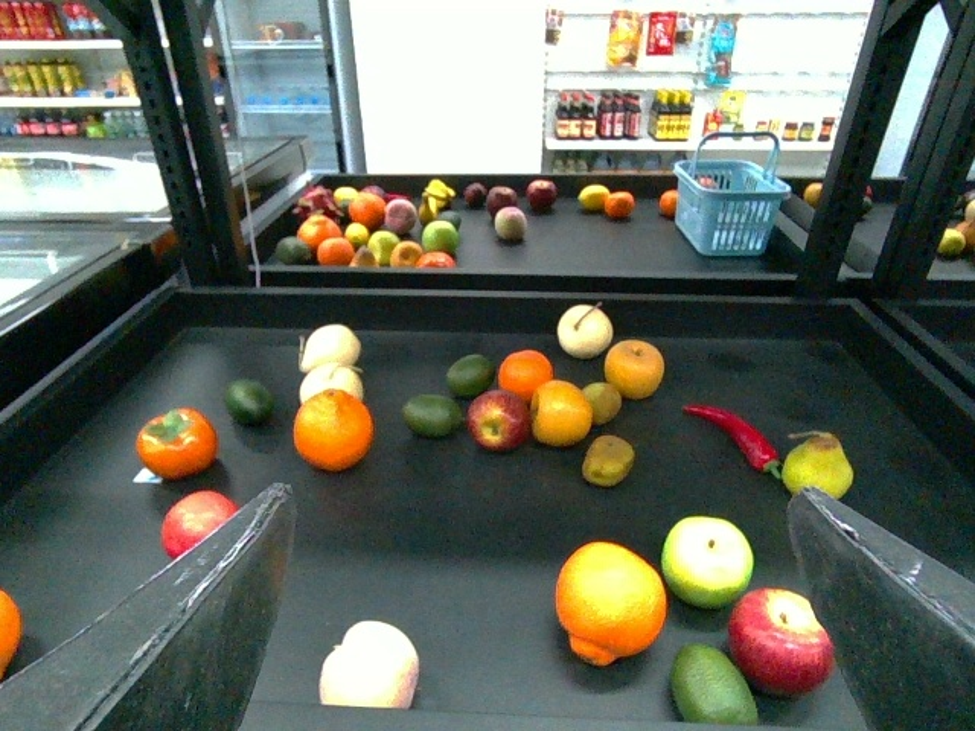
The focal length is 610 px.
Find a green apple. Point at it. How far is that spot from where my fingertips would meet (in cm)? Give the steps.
Where the fingertips would meet: pixel (535, 509), depth ≈ 10.0 cm
Green apple: pixel (709, 561), depth ≈ 56.3 cm
Forward = object depth − fingertip depth = 56.3 − 10.0 = 46.3 cm
Right of the fingertips ≈ 19.8 cm
Down from the fingertips ≈ 15.3 cm
Total distance = √(forward² + right² + down²) = √(46.3² + 19.8² + 15.3²) = 52.6 cm
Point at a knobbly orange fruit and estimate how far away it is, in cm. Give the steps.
Location: (610, 597)
Edges: (585, 544), (634, 655)
Span in the image = √((634 − 585)² + (655 − 544)²) = 121 px
Real span ≈ 9.9 cm
Distance = focal length × real span ÷ span in the image = 610 × 9.9 ÷ 121 = 49.9 cm
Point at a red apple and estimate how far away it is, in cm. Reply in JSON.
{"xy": [779, 640], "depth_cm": 48.4}
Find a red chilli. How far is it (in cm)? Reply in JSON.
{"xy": [733, 434], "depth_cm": 79.4}
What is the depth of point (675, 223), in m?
1.588
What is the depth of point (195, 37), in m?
0.895
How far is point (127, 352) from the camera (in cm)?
92.1
